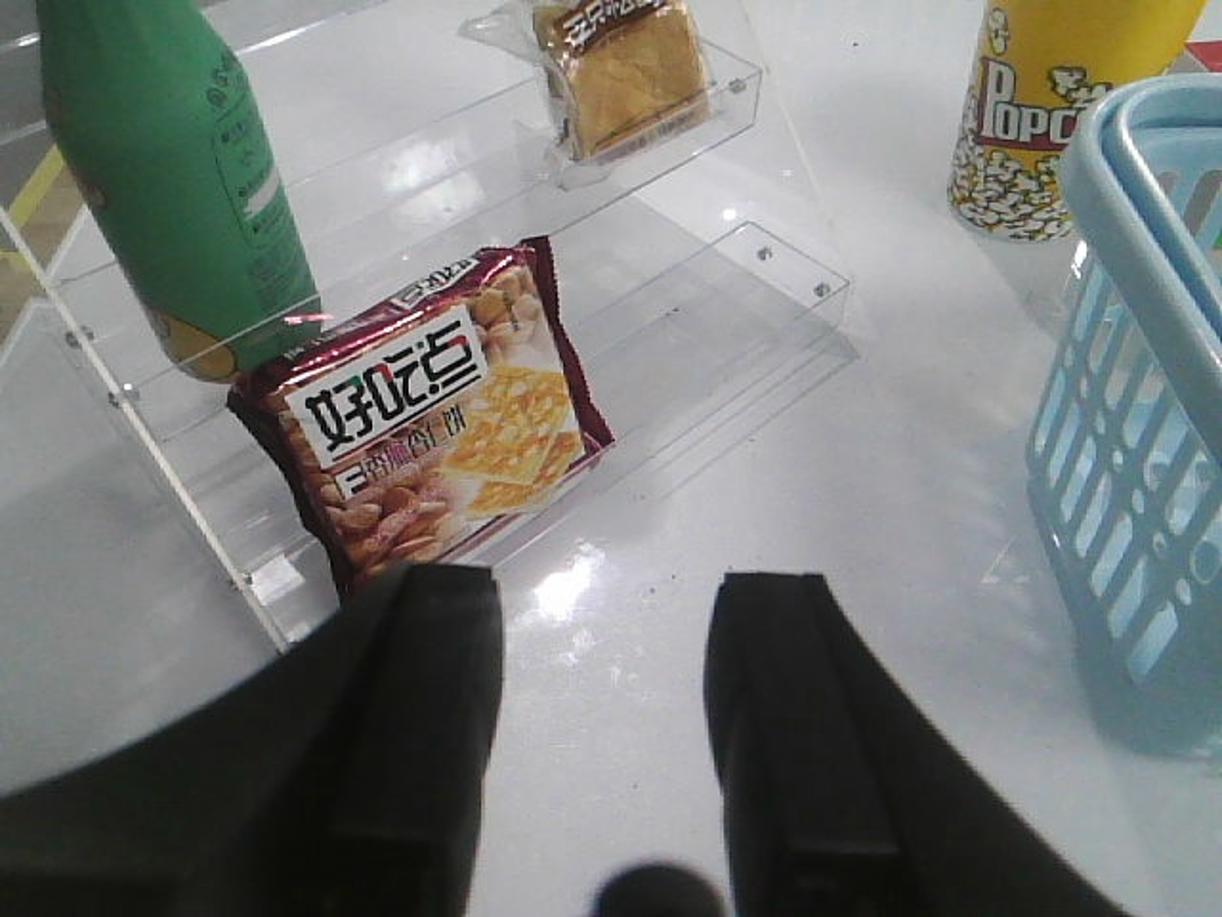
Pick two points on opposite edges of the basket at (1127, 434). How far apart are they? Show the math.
Physical size ~ 25.4 cm
Edge pixels: (1124, 88), (1124, 736)
Size in the image = 736 - 88 = 648 px
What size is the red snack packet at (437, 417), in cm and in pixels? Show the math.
Physical size ~ 13.7 cm
Edge pixels: (294, 495), (570, 346)
Size in the image = sqrt((570 - 294)**2 + (495 - 346)**2) = 314 px
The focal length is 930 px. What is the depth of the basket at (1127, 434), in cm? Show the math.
Distance from the camera = focal length * physical size / size in the image = 930 * 25.4 / 648 = 36.5 cm
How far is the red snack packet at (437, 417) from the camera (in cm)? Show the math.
Distance from the camera = focal length * physical size / size in the image = 930 * 13.7 / 314 = 40.6 cm
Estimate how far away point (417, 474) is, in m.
0.390
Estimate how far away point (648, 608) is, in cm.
42.4
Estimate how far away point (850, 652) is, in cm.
9.8
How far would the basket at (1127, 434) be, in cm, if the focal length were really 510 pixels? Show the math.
Distance from the camera = focal length * physical size / size in the image = 510 * 25.4 / 648 = 20.0 cm
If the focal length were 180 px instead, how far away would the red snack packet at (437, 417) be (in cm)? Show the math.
Distance from the camera = focal length * physical size / size in the image = 180 * 13.7 / 314 = 7.9 cm
